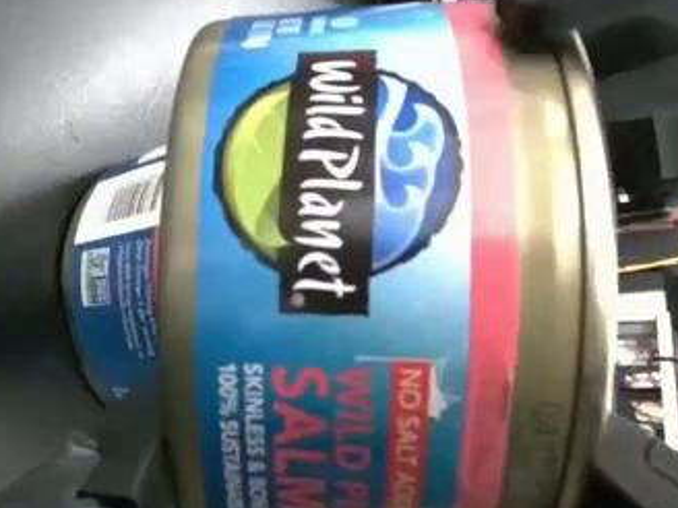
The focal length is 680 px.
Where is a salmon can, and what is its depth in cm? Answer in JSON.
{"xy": [387, 226], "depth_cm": 6.6}
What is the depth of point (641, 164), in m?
0.35
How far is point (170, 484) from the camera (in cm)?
7.6
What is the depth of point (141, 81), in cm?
20.1
